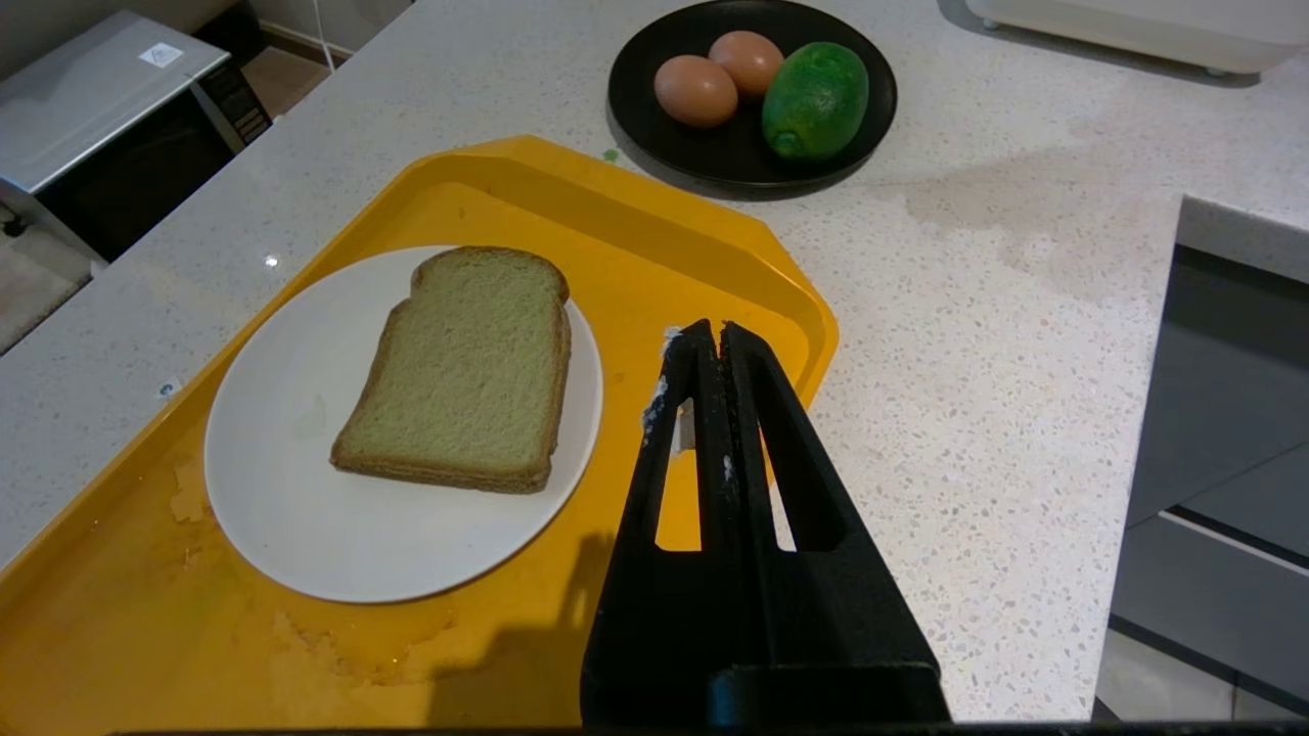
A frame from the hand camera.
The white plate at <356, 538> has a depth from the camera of 319 millimeters.
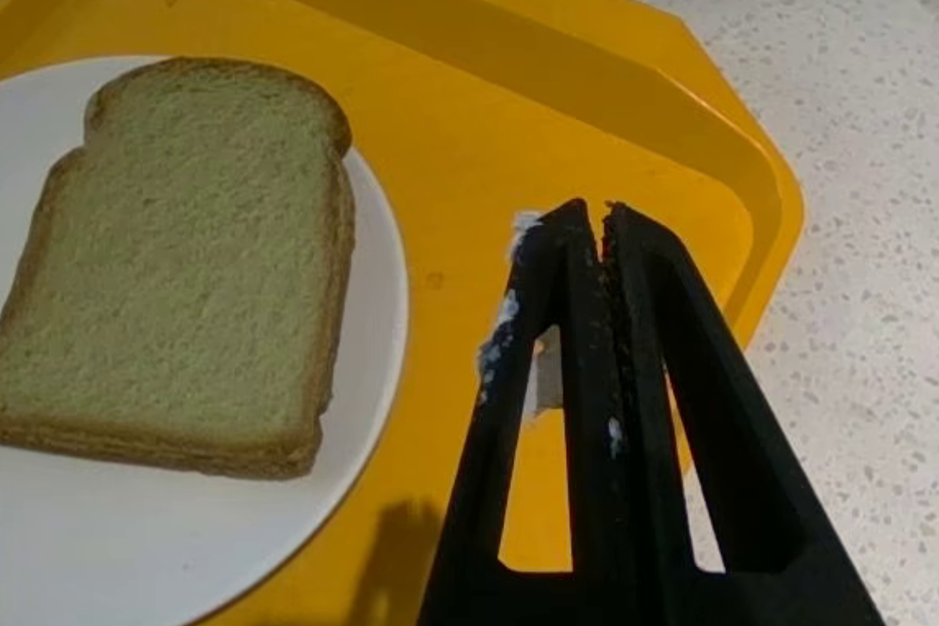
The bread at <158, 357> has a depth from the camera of 321 millimeters.
